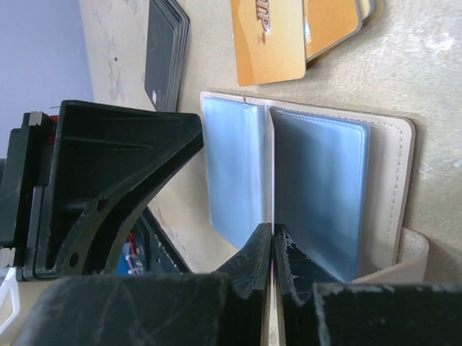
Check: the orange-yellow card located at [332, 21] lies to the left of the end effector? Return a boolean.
False
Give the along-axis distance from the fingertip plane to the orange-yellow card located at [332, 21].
Approximately 3.7 cm
